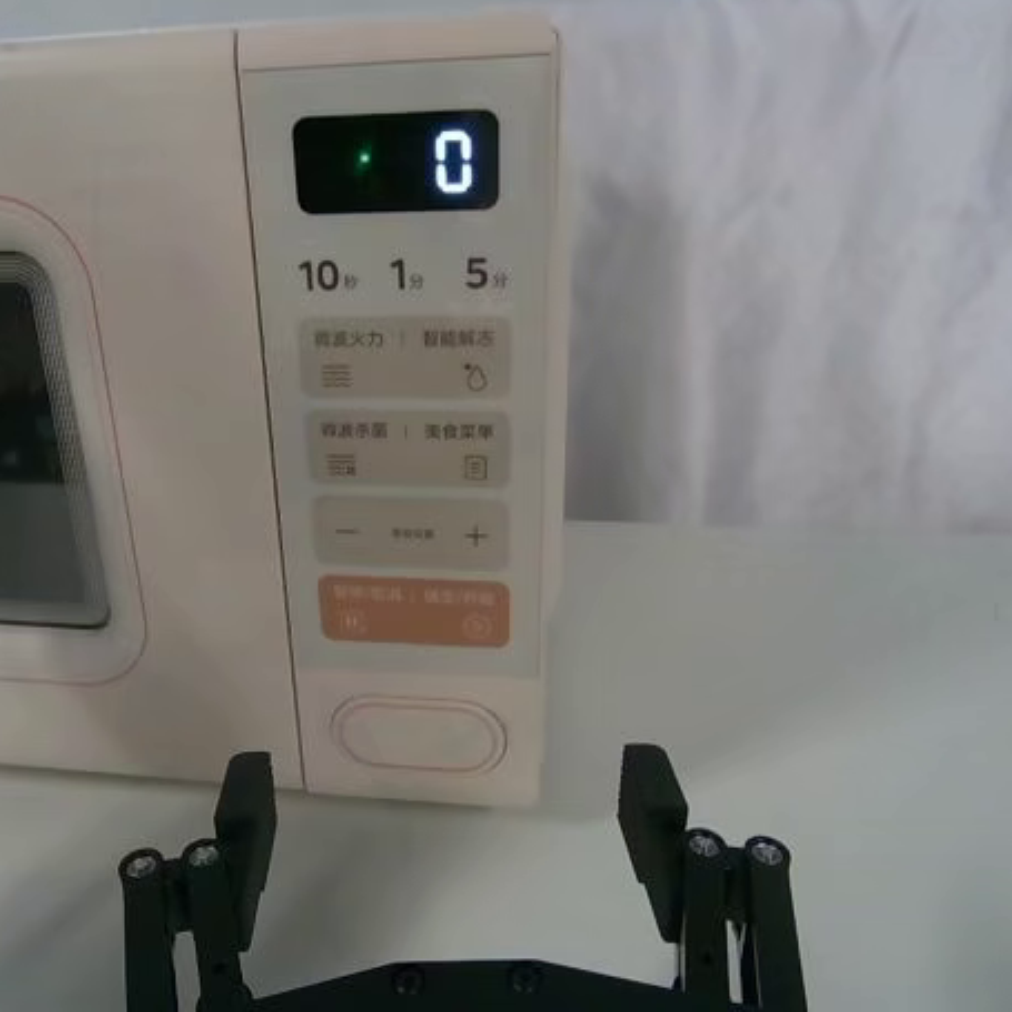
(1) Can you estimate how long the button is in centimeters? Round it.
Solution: The longest visible dimension of the button is 6 cm.
